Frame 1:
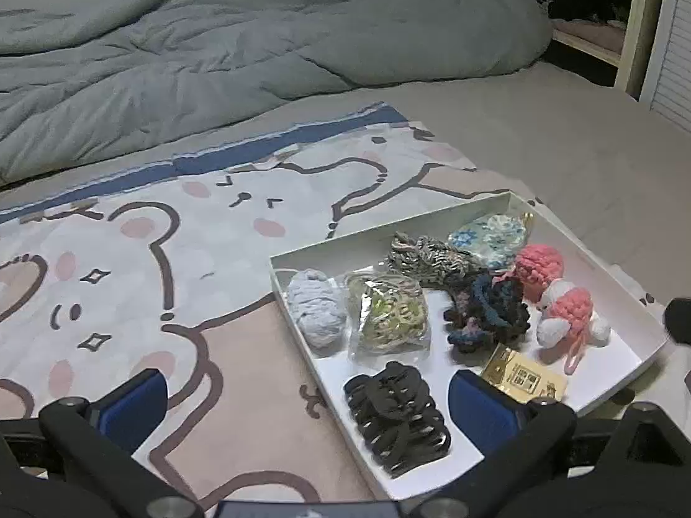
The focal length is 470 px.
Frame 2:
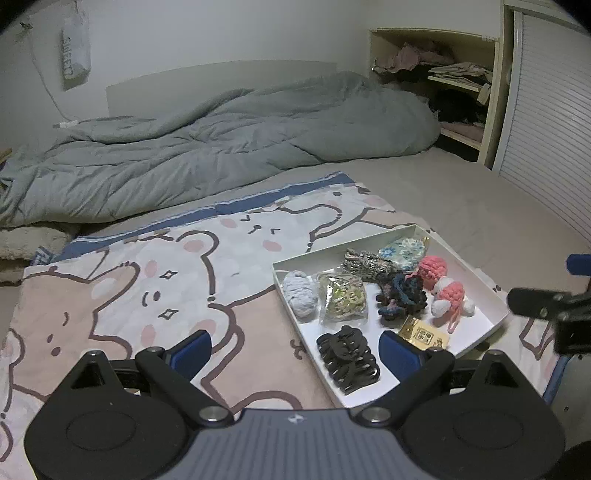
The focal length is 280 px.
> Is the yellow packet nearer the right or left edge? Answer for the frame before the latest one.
Right.
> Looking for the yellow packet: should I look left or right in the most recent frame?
Right.
